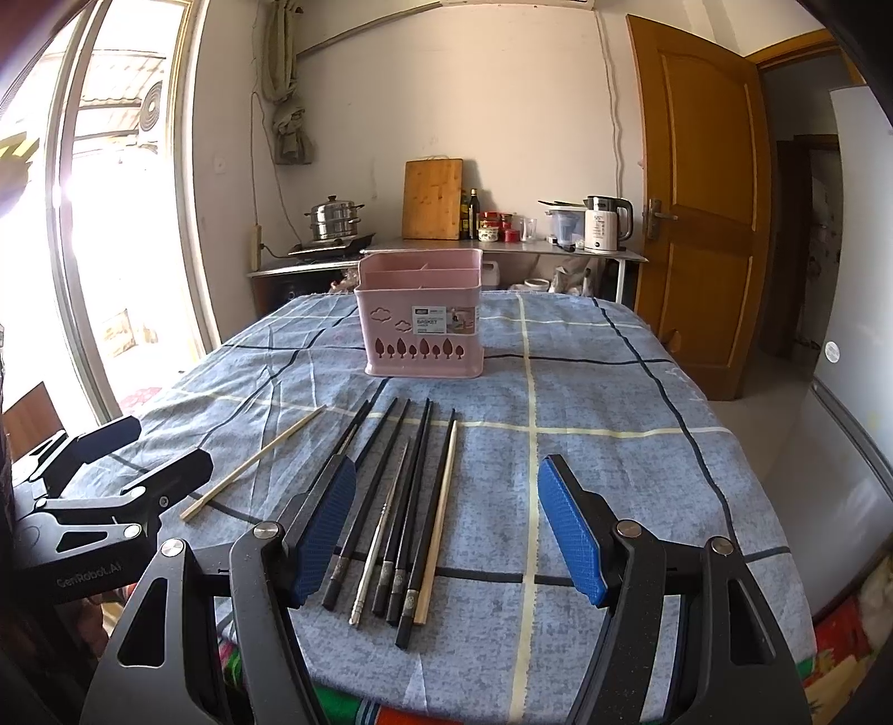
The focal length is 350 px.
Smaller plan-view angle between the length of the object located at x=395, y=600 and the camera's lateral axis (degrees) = 87 deg
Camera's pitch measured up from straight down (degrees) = 63 deg
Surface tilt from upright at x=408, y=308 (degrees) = 3 deg
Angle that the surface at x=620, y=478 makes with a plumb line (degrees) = 90 deg
